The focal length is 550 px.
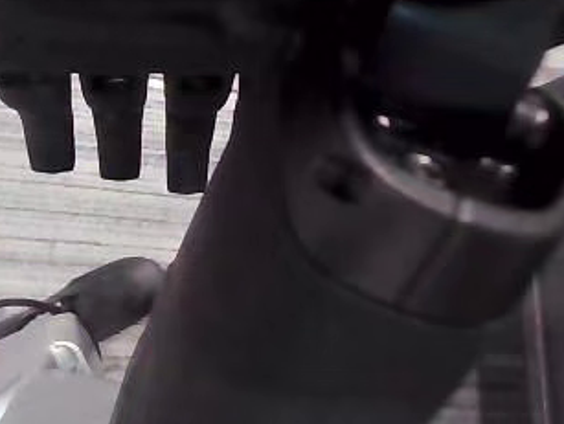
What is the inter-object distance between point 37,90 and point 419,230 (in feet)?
0.28

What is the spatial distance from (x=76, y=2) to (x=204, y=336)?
53 mm

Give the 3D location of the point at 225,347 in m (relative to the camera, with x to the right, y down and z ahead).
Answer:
(-0.009, 0.020, 0.083)

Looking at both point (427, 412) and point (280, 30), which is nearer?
point (280, 30)

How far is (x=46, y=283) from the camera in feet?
1.99

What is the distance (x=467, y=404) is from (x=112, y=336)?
0.48m

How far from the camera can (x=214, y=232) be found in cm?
7.9

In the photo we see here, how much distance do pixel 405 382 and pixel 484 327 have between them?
1.3 centimetres

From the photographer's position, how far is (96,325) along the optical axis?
574mm

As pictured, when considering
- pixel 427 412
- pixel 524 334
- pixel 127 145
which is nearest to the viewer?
pixel 427 412

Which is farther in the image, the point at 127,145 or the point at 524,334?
the point at 524,334

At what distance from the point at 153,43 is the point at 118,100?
0.08 meters

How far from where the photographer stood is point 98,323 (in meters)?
0.57

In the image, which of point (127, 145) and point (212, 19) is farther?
point (127, 145)

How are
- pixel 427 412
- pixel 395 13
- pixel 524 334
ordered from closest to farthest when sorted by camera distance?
pixel 395 13 → pixel 427 412 → pixel 524 334

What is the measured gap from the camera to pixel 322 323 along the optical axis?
0.07m

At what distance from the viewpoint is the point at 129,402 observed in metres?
0.11

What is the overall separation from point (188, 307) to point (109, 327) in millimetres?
545

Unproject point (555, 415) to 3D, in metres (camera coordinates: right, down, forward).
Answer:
(0.202, 0.153, 0.472)

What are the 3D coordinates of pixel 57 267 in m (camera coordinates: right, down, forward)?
(-0.259, 0.066, 0.612)

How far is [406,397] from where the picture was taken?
0.08 meters

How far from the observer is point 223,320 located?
81mm

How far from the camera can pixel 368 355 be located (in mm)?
72
